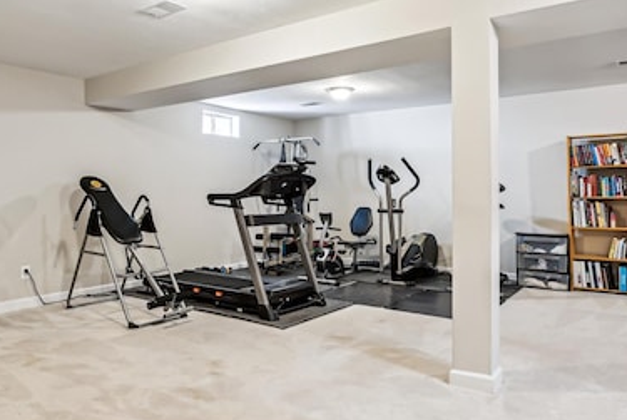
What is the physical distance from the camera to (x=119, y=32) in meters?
3.77

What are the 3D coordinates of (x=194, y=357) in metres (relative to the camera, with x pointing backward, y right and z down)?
(-3.36, -0.85, 1.03)

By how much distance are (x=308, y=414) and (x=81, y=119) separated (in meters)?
4.32

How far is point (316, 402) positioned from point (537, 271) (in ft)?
14.5

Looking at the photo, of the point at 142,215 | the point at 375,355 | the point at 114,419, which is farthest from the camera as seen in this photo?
the point at 142,215

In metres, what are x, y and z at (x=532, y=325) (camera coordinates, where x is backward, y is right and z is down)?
(-4.44, 1.84, 0.98)

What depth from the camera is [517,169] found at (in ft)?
22.1

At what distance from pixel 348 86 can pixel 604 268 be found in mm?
3636

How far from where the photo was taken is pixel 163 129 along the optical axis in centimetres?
623

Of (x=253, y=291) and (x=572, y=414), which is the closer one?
(x=572, y=414)

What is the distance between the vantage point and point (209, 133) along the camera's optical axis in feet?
22.9

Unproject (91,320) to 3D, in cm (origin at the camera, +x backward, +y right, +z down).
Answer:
(-429, -206, 102)

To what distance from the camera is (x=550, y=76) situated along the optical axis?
223 inches

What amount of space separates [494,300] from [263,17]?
248cm

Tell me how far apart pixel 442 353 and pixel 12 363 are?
9.70ft

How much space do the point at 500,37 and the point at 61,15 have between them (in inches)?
121

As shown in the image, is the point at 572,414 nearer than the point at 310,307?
Yes

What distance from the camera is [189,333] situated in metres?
3.94

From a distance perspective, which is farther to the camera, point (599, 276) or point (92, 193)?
point (599, 276)

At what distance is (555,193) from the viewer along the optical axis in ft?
21.5

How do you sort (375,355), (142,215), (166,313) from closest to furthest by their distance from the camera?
(375,355), (166,313), (142,215)

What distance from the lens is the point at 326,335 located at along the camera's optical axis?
3.96 meters

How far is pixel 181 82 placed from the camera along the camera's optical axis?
4.39 metres
